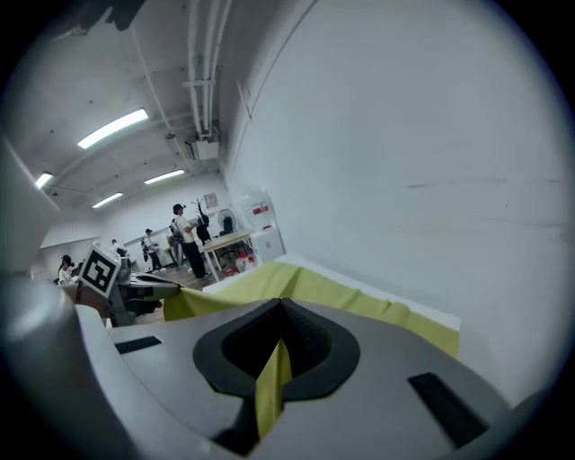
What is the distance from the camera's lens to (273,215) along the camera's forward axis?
4.888 feet

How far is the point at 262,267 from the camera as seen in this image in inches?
31.01

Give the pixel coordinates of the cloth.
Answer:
[270, 391]

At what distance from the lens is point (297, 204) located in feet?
3.285

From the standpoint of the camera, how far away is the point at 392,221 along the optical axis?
446 mm

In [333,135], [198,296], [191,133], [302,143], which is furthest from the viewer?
[191,133]

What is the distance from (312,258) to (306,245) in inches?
4.30

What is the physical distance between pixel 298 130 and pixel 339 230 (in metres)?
0.649

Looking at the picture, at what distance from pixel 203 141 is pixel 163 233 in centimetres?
359.5

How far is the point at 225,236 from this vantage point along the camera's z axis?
2.593m

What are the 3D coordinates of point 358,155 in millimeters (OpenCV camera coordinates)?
(291, -308, 484)

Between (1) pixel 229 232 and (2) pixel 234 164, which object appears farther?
(1) pixel 229 232

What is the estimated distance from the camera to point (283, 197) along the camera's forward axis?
3.833 ft

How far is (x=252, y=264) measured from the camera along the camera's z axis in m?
1.657

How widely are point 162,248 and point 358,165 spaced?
5.858m

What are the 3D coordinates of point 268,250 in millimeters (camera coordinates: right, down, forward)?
(-208, 215, 1434)

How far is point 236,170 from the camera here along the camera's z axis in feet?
7.931

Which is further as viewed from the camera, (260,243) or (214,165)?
(214,165)
